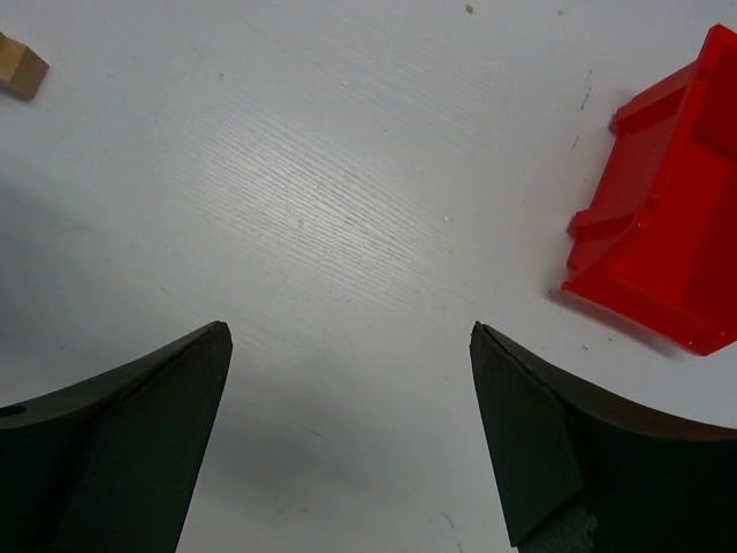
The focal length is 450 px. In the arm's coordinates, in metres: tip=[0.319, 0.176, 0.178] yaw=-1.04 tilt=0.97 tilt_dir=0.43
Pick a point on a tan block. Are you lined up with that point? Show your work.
Tan block: pixel (24, 69)
Where the gripper would land, going straight down: (326, 324)
Offset right in the picture ≈ -0.186 m
Offset up in the picture ≈ 0.153 m
Picture right, in the arm's axes = (cos(yaw), sin(yaw)) = (cos(-1.04), sin(-1.04)) = (0.506, -0.862)
Picture up, in the arm's axes = (-sin(yaw), cos(yaw)) = (0.862, 0.506)
Move = offset right * picture right + offset up * picture up = -0.186 * (0.506, -0.862) + 0.153 * (0.862, 0.506) = (0.038, 0.238) m
New position = tip + move = (0.319, 0.176) + (0.038, 0.238) = (0.357, 0.414) m
Distance to move = sqrt(0.038^2 + 0.238^2) = 0.241 m
Lined up (within 0.02 m)? 0.241 >= 0.02, so no
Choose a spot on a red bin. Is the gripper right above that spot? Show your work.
Red bin: pixel (653, 254)
Where the gripper would land, going straight down: (326, 324)
Offset right in the picture ≈ 0.251 m
Offset up in the picture ≈ 0.054 m
Picture right, in the arm's axes = (cos(yaw), sin(yaw)) = (cos(-1.04), sin(-1.04)) = (0.506, -0.862)
Picture up, in the arm's axes = (-sin(yaw), cos(yaw)) = (0.862, 0.506)
Move = offset right * picture right + offset up * picture up = 0.251 * (0.506, -0.862) + 0.054 * (0.862, 0.506) = (0.174, -0.189) m
New position = tip + move = (0.319, 0.176) + (0.174, -0.189) = (0.493, -0.013) m
Distance to move = sqrt(0.174^2 + (-0.189)^2) = 0.257 m
Lined up (within 0.02 m)? 0.257 >= 0.02, so no
